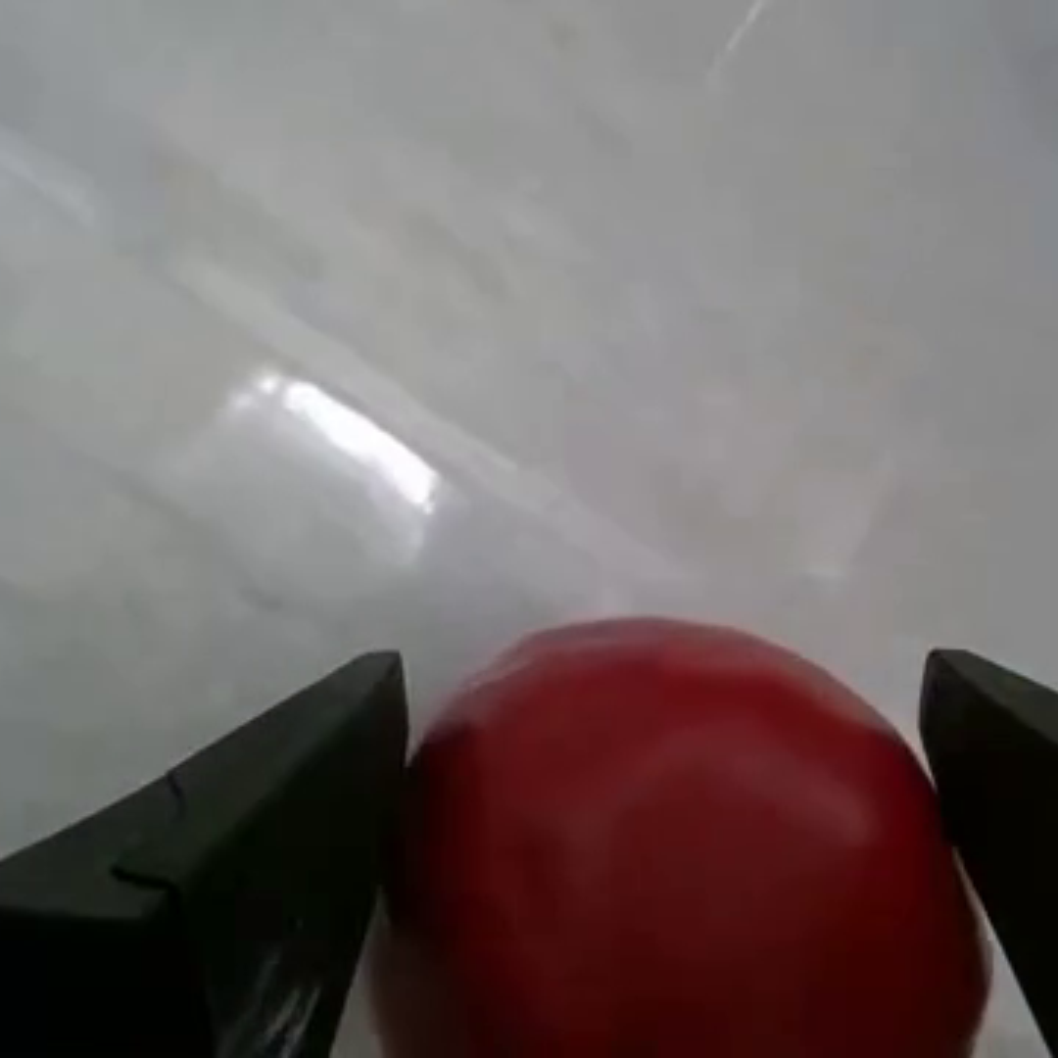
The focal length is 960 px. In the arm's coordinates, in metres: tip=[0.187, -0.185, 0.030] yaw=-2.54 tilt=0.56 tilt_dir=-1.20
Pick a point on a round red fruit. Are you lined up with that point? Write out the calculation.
Round red fruit: pixel (671, 853)
Spot straight below the gripper: (671, 701)
Gap right in the image ≈ -0.005 m
Gap up in the image ≈ -0.014 m
Image right, in the arm's axes = (cos(yaw), sin(yaw)) = (cos(-2.54), sin(-2.54)) = (-0.824, -0.566)
Image up, in the arm's axes = (-sin(yaw), cos(yaw)) = (0.566, -0.824)
Move = gap right · image right + gap up · image up = -0.005 · (-0.824, -0.566) + (-0.014) · (0.566, -0.824) = (-0.004, 0.014) m
New position = tip + move = (0.187, -0.185) + (-0.004, 0.014) = (0.183, -0.171) m
Length of the move = √((-0.004)² + 0.014²) = 0.015 m
Lined up (within 0.02 m)? 0.015 < 0.02, so yes
